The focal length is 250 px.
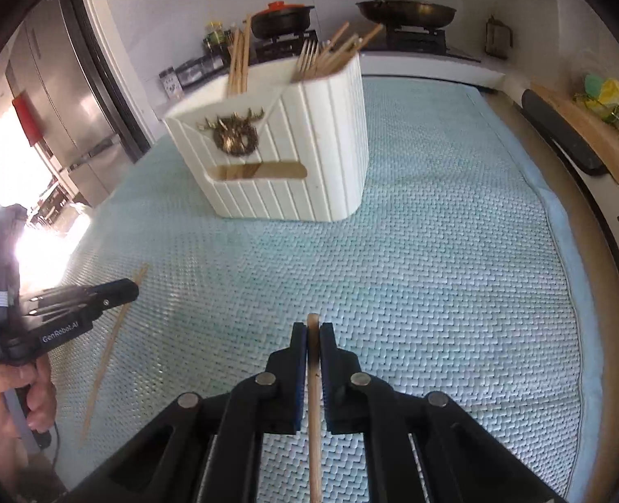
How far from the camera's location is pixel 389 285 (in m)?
0.174

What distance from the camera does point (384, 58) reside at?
1.382ft

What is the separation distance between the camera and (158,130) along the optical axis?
2.261ft

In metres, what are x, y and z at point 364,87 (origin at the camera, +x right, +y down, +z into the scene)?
(0.112, -0.338, 0.428)

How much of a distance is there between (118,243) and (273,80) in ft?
0.987

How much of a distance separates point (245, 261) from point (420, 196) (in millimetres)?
174

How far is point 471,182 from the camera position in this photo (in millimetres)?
219

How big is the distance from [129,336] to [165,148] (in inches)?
17.52

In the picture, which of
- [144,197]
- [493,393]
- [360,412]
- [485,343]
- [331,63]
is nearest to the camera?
[360,412]

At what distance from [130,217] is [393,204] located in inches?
14.81

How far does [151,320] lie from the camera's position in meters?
0.196

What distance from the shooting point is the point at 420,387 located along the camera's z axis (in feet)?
0.416

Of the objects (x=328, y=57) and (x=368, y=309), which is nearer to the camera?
(x=368, y=309)

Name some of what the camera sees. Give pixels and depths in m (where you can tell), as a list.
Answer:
- fridge [58, 91]
- pale green woven mat [438, 267]: 0.174 m
- cream ribbed utensil holder [283, 153]: 0.160 m
- pan [404, 8]

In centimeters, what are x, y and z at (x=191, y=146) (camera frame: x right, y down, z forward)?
(-9.4, -8.5, 17.2)

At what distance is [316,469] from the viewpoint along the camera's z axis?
0.278 feet

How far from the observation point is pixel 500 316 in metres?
0.137
